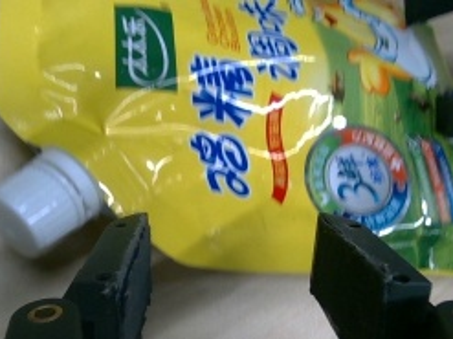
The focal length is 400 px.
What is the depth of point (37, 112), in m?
0.111
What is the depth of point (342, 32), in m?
0.157
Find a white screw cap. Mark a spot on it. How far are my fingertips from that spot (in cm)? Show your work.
Where the fingertips would meet: at (234, 242), depth: about 11.2 cm
White screw cap: at (44, 202), depth: about 9.9 cm
Forward = object depth - fingertip depth = 9.9 - 11.2 = -1.3 cm
Right of the fingertips: about -4.9 cm
Down from the fingertips: about -1.1 cm
Distance = sqrt(forward^2 + right^2 + down^2) = sqrt((-1.3)^2 + (-4.9)^2 + (-1.1)^2) = 5.2 cm
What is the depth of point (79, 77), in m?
0.115
